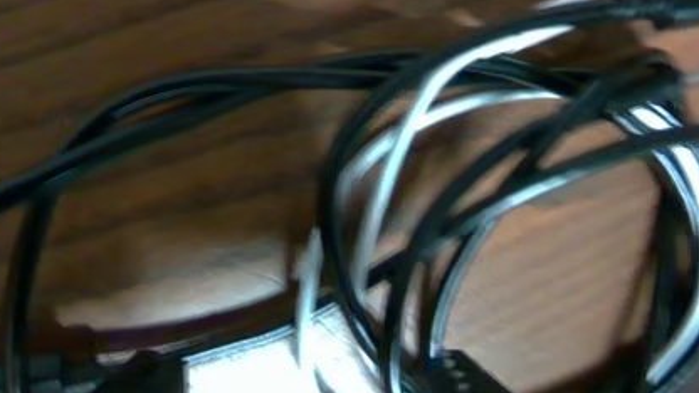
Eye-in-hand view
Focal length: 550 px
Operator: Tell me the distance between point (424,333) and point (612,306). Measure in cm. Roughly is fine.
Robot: 6 centimeters.
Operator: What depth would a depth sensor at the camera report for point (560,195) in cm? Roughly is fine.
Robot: 14 centimeters.
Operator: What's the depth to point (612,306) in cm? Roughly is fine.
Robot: 15 centimeters.
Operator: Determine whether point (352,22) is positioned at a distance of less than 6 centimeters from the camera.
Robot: No.
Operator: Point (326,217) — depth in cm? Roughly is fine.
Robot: 11 centimeters.
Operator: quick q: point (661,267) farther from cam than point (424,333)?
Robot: Yes.
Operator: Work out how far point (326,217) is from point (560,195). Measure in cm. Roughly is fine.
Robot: 6 centimeters.
